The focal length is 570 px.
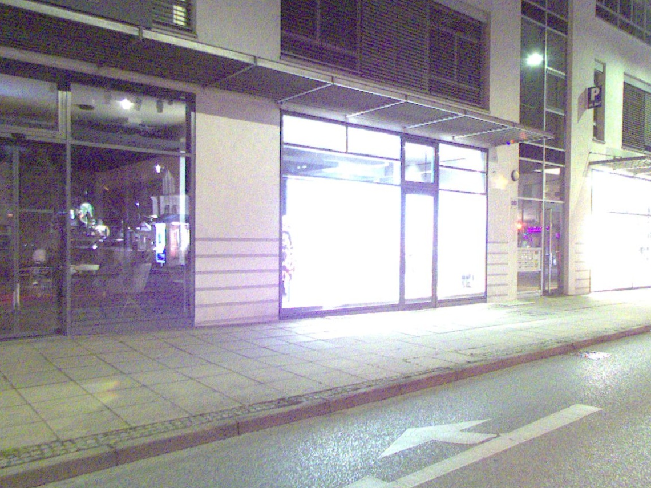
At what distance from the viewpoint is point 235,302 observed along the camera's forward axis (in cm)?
908

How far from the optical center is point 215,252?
887cm

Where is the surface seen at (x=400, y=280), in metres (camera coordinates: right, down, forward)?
(1.54, 0.72, 11.63)

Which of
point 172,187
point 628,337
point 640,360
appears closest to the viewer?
point 640,360

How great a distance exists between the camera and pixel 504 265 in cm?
1396

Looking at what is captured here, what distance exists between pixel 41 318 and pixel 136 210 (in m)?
4.27

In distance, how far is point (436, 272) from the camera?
12323 mm

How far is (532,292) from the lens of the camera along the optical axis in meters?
15.0

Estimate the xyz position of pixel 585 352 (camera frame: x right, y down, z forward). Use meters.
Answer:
(3.71, 1.50, 8.19)

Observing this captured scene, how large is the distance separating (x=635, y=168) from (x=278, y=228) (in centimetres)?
1402

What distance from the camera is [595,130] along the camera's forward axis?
16.8 metres

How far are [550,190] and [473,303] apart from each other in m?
5.55

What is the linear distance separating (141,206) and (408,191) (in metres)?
5.85

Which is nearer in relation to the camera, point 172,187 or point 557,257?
point 172,187

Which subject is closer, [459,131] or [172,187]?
[172,187]

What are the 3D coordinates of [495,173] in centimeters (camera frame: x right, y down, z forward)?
(405, -163, 1367)

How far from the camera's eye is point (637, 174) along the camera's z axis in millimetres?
18808

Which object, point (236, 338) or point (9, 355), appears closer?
point (9, 355)

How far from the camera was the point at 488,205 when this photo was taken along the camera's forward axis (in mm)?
13536

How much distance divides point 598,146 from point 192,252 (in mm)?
13510

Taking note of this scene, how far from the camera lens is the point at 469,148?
46.1ft

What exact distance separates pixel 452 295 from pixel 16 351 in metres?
9.03

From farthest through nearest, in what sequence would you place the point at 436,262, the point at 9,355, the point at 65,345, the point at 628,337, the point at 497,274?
the point at 497,274 → the point at 436,262 → the point at 628,337 → the point at 65,345 → the point at 9,355
